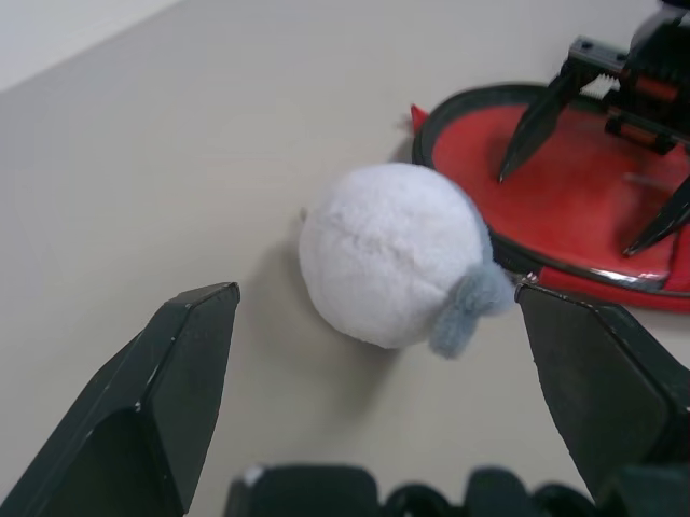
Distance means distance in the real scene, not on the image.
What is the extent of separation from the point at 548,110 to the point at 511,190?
0.167 feet

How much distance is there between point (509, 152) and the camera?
247 mm

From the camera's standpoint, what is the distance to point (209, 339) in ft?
0.265

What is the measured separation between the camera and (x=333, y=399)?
0.180 metres

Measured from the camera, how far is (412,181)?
154 millimetres

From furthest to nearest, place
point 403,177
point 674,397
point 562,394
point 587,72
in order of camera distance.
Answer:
point 587,72
point 403,177
point 562,394
point 674,397

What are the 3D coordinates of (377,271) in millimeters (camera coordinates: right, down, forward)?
(13, 4, 145)

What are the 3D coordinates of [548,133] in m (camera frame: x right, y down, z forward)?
(0.125, -0.077, 0.252)

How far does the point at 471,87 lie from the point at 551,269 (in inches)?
6.82

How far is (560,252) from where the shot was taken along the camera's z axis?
0.217 metres

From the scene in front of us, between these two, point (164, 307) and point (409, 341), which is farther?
point (409, 341)

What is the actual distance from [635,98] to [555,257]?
104 millimetres

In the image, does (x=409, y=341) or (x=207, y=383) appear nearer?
(x=207, y=383)

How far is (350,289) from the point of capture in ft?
0.516

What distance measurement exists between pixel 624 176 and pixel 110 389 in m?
0.275

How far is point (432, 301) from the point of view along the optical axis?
0.145 metres

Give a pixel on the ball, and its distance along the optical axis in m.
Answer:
(391, 253), 0.141 m

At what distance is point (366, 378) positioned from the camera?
0.185 m
